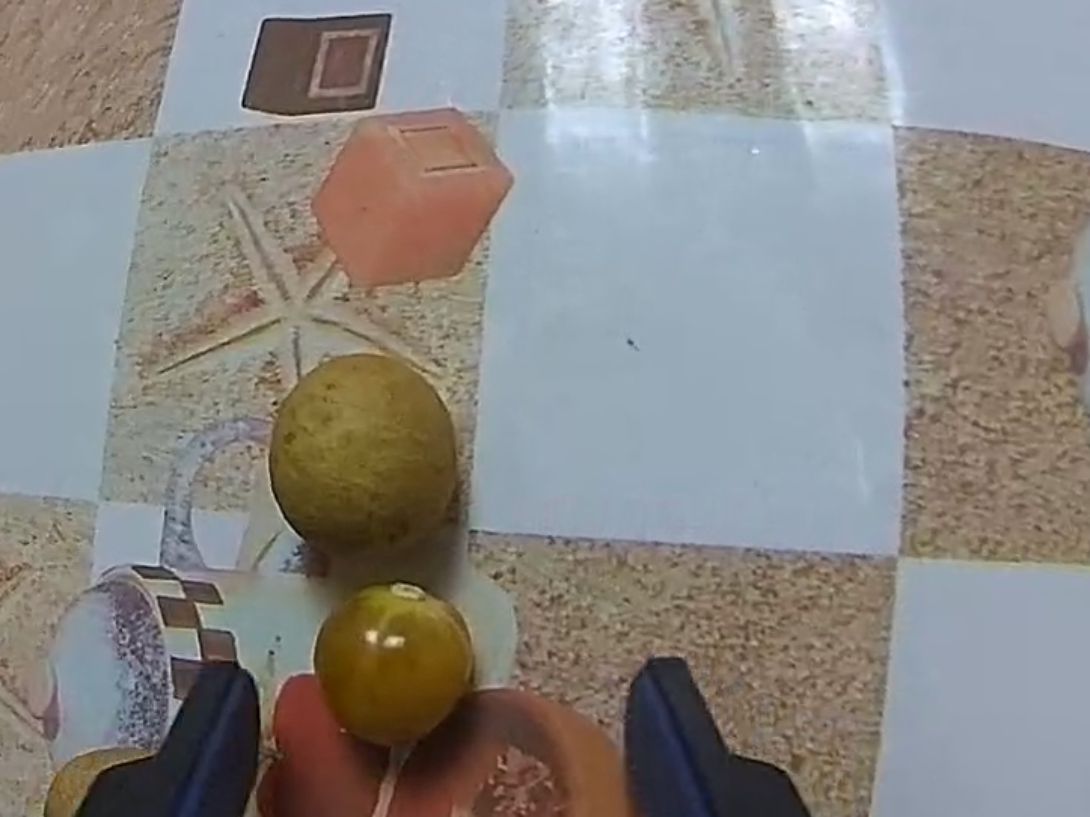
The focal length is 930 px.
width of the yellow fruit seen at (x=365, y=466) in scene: 2.4 cm
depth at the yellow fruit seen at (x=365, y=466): 11.5 cm
